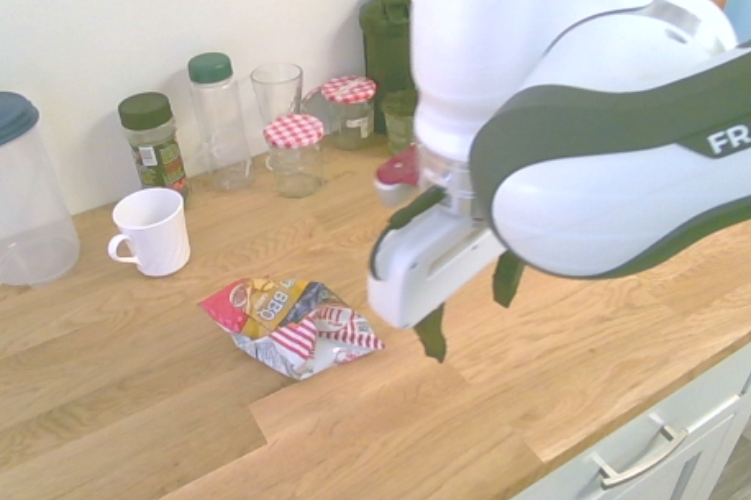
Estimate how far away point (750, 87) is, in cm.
22.0
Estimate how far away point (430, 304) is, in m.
0.462
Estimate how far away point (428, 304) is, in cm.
46.0
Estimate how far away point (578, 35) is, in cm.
31.3
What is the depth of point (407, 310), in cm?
44.5
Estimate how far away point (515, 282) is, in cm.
56.0
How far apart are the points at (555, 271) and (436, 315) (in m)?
0.204
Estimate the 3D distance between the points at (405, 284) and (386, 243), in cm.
3.2
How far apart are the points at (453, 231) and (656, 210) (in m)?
0.186
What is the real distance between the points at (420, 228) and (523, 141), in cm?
16.2
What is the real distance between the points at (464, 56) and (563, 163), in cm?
10.9
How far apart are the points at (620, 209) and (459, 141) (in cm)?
14.2
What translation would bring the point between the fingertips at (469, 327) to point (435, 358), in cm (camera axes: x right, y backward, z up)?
-3.4, 2.9, -2.1
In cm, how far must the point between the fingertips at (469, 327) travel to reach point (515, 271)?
6.5
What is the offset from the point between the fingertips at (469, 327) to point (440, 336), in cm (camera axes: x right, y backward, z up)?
-3.4, 5.6, 0.1
